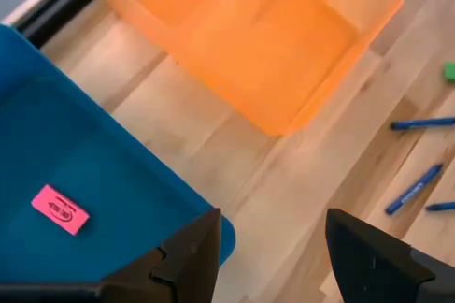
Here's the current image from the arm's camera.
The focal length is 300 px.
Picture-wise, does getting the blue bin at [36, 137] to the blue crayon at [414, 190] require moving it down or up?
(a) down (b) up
a
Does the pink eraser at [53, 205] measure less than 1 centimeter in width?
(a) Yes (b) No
b
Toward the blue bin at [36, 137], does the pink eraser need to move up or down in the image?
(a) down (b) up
b
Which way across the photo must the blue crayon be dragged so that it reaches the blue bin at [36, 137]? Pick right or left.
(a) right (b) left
b
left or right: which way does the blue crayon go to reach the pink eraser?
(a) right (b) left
b
